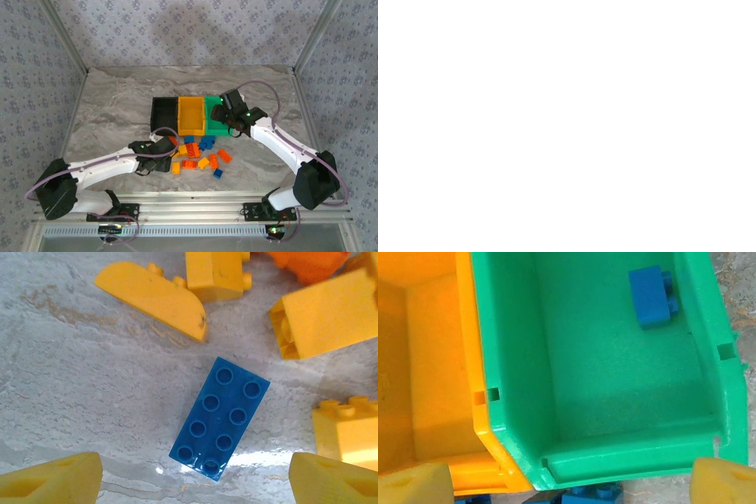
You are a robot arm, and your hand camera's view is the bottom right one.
Camera-to-yellow-orange bin seen at 434,395 range? Round it.
about 11 inches

Approach-axis distance from fingertips to the green bin seen at 642,452, please. Round it.
about 3 inches

Which way is the green bin seen at 642,452, left or right of the gripper jaws?
right

which way to nudge the arm for the yellow-orange bin seen at 434,395, left or right
left

